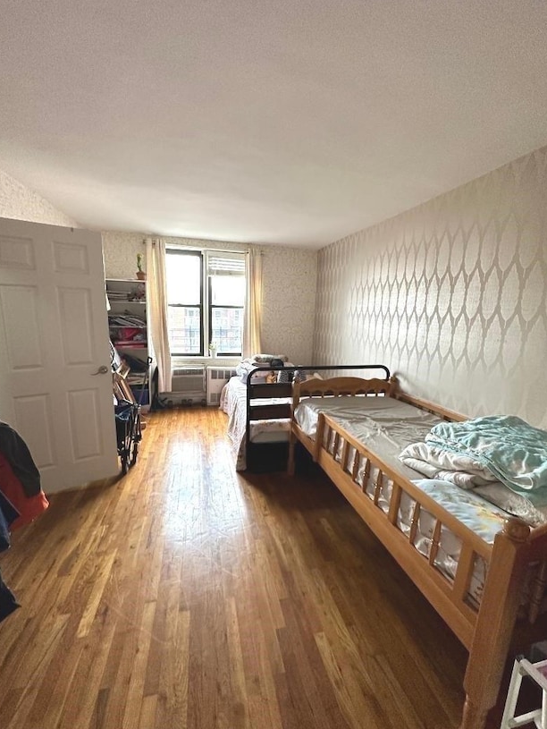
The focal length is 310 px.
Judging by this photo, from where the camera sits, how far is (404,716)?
107 centimetres

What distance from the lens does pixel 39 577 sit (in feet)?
5.19

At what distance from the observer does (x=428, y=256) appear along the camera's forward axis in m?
2.47

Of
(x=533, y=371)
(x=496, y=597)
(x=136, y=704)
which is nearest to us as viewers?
(x=496, y=597)

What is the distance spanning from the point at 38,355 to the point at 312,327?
11.7 ft

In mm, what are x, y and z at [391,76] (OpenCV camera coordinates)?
(454, -1105, 1188)

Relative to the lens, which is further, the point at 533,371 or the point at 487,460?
the point at 533,371

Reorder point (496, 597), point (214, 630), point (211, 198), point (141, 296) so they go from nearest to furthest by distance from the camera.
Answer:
1. point (496, 597)
2. point (214, 630)
3. point (211, 198)
4. point (141, 296)

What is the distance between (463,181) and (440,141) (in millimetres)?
625

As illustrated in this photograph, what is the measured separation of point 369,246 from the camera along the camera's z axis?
3.27m

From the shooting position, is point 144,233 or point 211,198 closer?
point 211,198

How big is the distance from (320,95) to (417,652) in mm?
2384

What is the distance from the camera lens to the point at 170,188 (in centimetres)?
241

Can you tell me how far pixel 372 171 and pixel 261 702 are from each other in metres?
2.70

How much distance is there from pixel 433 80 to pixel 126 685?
8.41 ft

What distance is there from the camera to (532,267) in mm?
1749

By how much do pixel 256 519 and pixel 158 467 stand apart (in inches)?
44.7

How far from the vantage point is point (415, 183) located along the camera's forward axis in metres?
2.16

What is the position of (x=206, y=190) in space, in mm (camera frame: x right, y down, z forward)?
(-530, -1374, 2443)

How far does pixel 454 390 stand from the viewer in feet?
7.44

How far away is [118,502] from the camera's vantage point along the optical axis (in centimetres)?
222

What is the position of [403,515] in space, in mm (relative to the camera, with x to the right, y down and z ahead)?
(557, 648, 1314)
